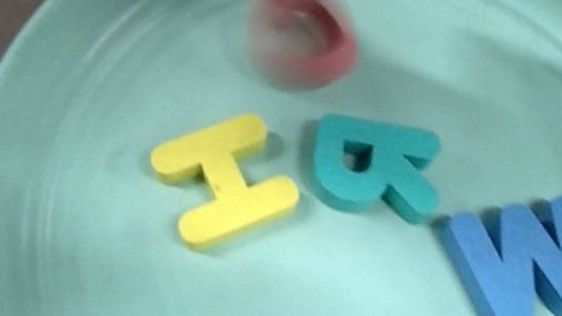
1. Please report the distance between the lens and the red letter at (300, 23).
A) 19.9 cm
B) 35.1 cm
A)
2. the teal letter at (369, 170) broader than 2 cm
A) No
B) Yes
B)
